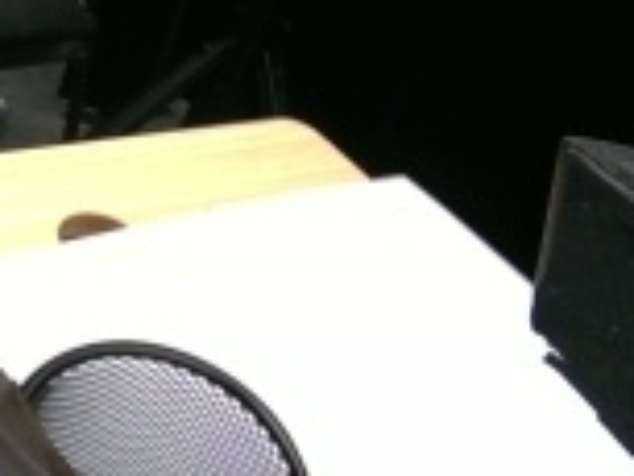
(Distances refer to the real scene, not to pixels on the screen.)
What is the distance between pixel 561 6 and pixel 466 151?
24.8cm

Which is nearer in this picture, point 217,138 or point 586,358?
point 586,358

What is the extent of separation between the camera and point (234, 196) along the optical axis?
57.6cm

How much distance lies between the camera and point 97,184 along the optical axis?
52.4 cm

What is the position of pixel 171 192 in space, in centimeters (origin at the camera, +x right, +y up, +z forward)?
(-9.1, 2.8, 55.2)

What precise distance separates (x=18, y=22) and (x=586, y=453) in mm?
821

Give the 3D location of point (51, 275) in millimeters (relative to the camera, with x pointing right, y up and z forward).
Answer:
(-127, -18, 419)

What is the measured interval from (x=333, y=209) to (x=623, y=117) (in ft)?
2.615

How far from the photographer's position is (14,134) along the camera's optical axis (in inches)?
60.71

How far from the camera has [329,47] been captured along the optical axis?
151.1 centimetres

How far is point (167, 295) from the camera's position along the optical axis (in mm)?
448

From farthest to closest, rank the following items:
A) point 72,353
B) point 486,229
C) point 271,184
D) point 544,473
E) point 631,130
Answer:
point 486,229
point 631,130
point 271,184
point 544,473
point 72,353

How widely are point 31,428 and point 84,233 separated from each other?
0.300 metres

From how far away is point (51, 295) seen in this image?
410 mm

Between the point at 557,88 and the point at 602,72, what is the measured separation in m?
0.064

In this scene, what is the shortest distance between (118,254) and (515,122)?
990 mm

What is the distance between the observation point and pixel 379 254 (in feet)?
1.847

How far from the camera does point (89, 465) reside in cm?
28.7

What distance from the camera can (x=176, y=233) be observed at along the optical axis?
1.603 feet

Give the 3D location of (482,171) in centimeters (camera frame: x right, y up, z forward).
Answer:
(23.6, 10.1, 140.1)

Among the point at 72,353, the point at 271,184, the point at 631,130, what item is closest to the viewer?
the point at 72,353

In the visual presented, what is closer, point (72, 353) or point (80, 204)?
point (72, 353)
